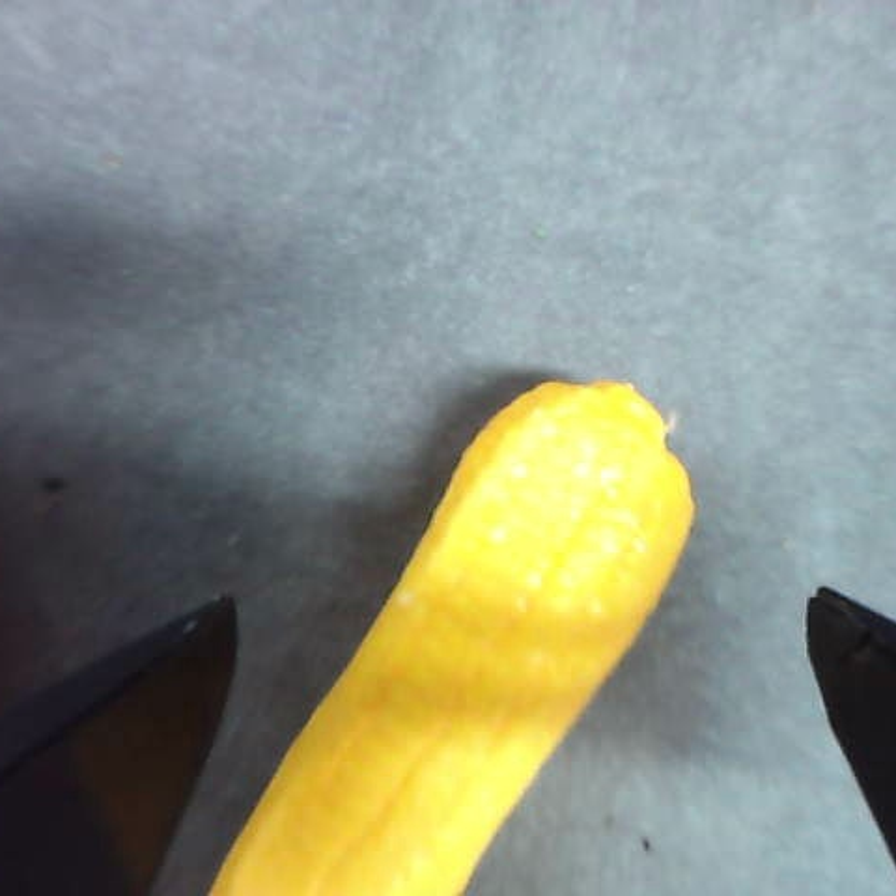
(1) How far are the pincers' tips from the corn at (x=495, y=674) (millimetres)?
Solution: 10 mm
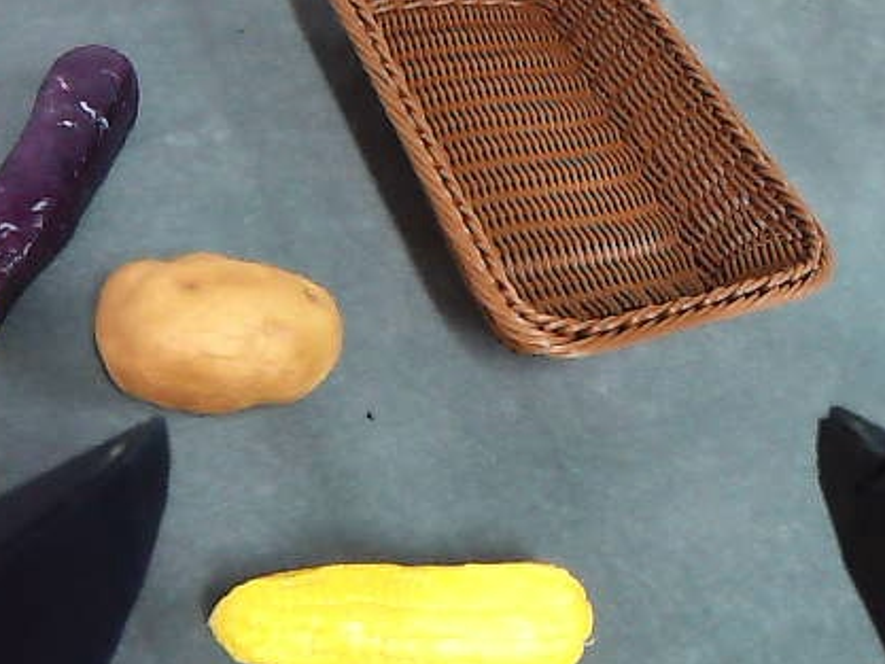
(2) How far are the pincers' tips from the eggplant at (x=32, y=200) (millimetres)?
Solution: 315 mm
